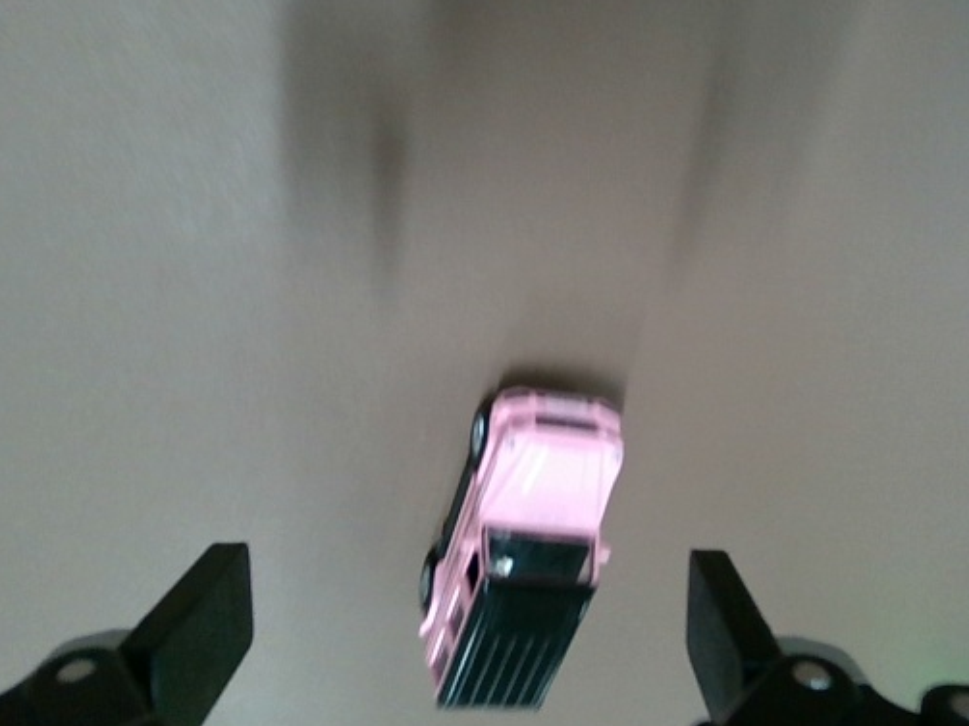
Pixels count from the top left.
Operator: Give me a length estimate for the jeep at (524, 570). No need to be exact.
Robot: 0.13 meters.
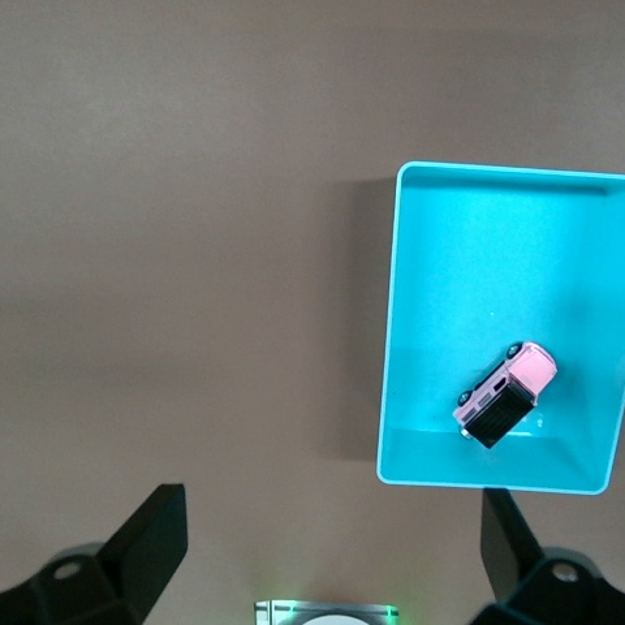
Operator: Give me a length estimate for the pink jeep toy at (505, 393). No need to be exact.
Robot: 0.13 meters.
